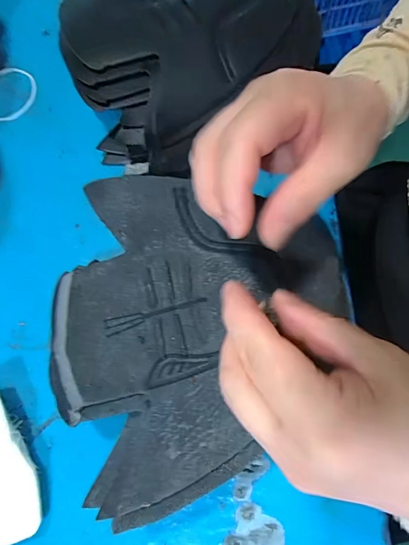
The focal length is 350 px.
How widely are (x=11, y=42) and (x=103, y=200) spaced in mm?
224

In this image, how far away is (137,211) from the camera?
0.818ft

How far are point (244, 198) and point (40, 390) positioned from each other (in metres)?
0.205

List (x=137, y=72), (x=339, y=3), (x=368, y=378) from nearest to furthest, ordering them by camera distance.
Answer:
(x=368, y=378) < (x=137, y=72) < (x=339, y=3)

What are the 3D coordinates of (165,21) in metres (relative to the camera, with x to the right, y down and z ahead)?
(-0.029, -0.193, 0.284)

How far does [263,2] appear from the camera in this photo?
0.284 metres

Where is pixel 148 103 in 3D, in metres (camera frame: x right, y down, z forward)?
(-0.042, -0.126, 0.276)

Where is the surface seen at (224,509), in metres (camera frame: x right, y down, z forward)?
(0.013, 0.154, 0.223)

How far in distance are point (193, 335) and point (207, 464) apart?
7.3 centimetres

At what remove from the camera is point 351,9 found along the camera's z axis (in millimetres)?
784

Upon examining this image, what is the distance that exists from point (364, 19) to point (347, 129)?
862mm

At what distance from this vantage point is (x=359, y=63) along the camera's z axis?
0.693 feet

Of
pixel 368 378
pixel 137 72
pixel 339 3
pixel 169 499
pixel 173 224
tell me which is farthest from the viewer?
pixel 339 3

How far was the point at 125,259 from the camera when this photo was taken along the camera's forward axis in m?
0.242

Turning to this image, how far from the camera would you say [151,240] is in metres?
0.243

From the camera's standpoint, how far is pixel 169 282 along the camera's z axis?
233 millimetres

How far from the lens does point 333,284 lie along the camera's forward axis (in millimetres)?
221

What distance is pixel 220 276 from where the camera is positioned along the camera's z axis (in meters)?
0.230

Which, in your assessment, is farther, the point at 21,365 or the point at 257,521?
the point at 21,365

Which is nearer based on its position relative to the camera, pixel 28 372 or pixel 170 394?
pixel 170 394

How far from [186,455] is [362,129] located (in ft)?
0.651

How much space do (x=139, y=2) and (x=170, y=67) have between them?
6.6 centimetres

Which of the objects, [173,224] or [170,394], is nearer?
[170,394]
